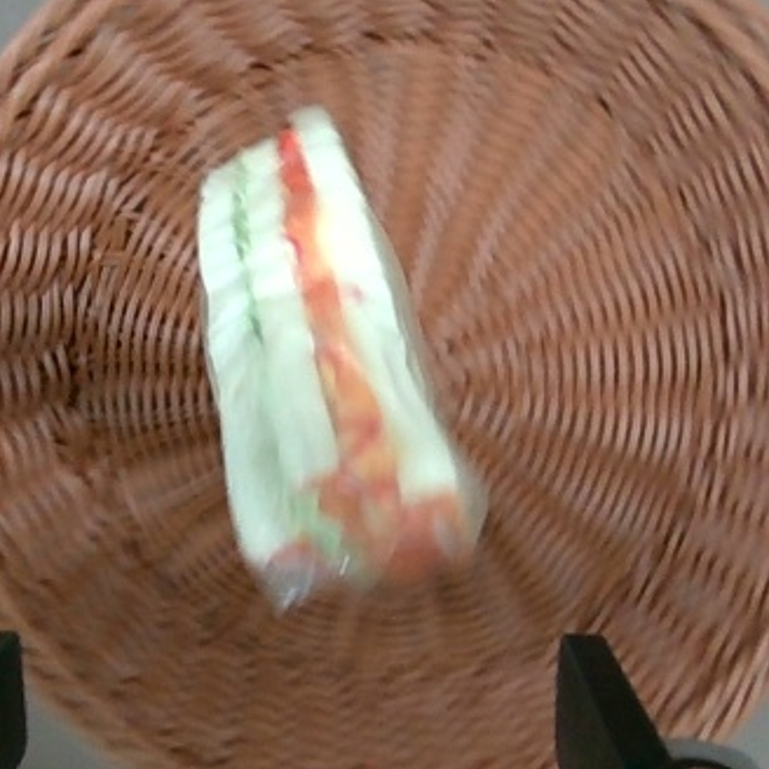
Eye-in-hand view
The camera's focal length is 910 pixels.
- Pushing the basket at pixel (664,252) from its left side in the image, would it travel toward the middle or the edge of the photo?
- the edge
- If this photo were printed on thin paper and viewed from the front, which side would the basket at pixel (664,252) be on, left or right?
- right
